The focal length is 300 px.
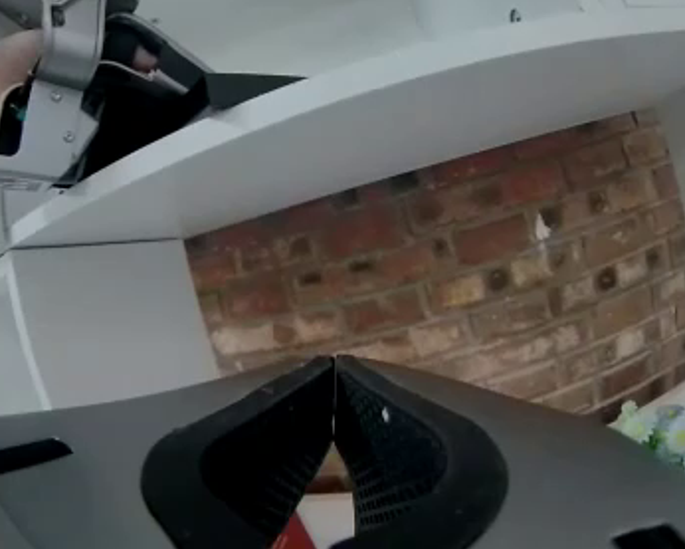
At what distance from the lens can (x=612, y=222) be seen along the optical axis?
35.1 centimetres

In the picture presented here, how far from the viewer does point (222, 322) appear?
465mm

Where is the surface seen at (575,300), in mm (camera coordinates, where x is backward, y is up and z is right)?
(-380, -49, 336)

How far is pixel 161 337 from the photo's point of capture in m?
0.302

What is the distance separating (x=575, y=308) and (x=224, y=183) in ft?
1.560

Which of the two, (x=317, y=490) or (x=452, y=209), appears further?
(x=317, y=490)

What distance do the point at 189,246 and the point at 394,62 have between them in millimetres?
451

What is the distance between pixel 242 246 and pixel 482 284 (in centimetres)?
35.0

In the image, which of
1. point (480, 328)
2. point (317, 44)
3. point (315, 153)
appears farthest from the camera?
point (480, 328)

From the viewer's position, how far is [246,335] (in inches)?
18.21

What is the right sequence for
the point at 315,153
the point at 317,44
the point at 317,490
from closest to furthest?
the point at 315,153, the point at 317,44, the point at 317,490

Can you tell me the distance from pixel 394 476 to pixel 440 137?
211mm

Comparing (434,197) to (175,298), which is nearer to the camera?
(175,298)

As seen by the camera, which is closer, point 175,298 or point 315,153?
point 315,153

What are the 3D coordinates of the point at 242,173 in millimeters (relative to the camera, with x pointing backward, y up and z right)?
(-166, 59, -60)

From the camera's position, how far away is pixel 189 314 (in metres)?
0.356

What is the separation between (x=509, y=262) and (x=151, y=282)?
45.1 cm

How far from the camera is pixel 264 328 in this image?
0.455 metres

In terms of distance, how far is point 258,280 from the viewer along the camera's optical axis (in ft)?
1.455

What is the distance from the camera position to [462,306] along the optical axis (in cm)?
40.5

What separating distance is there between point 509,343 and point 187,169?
0.445 metres

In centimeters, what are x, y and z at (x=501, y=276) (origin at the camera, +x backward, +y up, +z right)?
(-39.0, -0.8, 21.9)

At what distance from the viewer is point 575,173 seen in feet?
1.144
